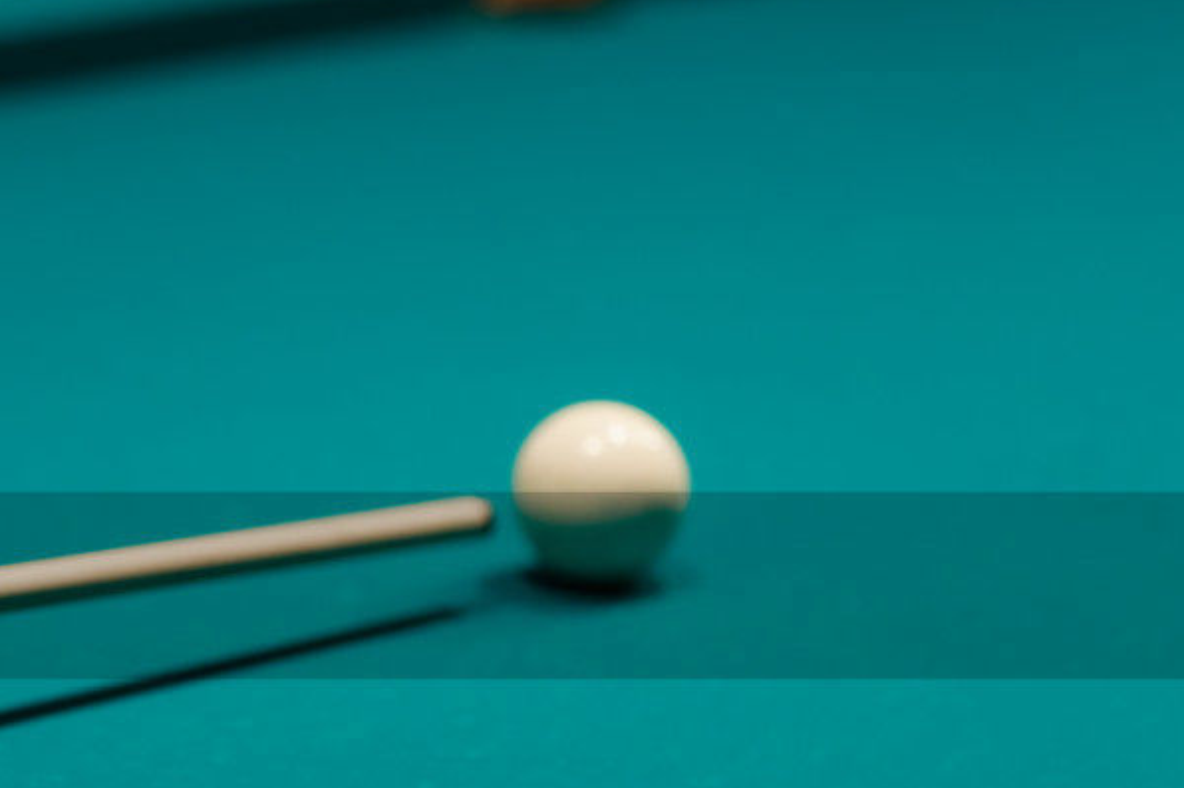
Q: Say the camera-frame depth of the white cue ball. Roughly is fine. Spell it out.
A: One hundred fifty-five centimetres.
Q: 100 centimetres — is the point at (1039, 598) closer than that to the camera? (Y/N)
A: N.
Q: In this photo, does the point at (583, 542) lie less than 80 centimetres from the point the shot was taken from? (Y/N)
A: N.
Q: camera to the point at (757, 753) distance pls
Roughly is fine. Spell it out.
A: One hundred thirty-eight centimetres.
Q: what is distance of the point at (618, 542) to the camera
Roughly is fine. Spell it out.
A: One hundred fifty-six centimetres.
